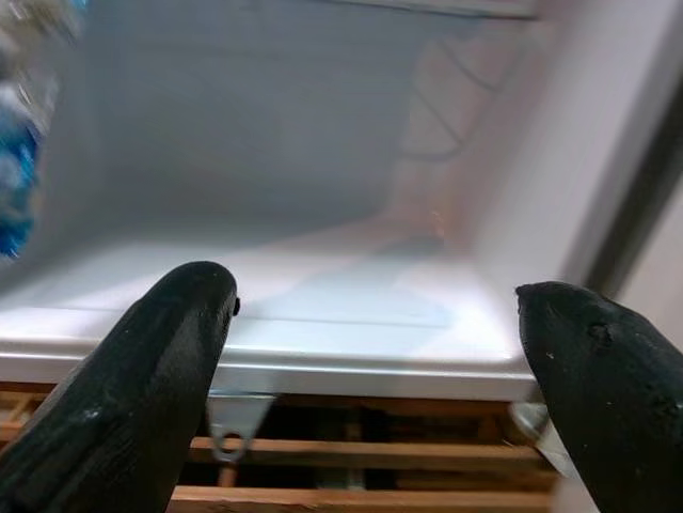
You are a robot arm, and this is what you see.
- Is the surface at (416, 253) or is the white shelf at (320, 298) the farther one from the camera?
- The surface at (416, 253)
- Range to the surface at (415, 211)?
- 42.0 centimetres
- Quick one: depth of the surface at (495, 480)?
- 25.4 centimetres
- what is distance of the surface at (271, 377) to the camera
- 26.0 centimetres
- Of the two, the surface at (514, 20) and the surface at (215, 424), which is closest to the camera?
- The surface at (215, 424)
